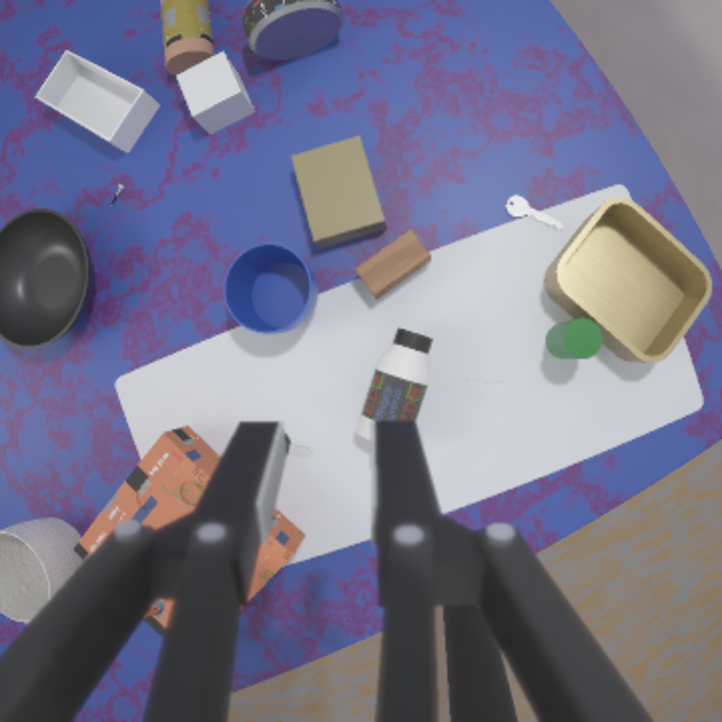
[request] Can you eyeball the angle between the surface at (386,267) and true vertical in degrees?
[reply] 90°
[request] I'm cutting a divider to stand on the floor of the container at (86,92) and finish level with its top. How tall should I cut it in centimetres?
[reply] 4 cm
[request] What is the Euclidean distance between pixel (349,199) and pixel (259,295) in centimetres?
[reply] 11 cm
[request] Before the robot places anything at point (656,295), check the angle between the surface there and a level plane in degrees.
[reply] 0°
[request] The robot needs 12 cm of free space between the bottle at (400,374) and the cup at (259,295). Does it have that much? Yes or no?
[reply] No
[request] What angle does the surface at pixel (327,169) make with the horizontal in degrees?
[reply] 0°
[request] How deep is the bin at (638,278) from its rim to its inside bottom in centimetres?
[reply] 5 cm
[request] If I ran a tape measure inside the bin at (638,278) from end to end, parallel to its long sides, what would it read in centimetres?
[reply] 11 cm
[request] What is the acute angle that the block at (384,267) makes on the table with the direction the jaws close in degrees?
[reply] 35°
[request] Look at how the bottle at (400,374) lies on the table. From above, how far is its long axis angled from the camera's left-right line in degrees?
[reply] 72°
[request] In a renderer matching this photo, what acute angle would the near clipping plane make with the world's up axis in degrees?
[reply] 84°
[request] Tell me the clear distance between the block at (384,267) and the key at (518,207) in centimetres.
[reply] 8 cm
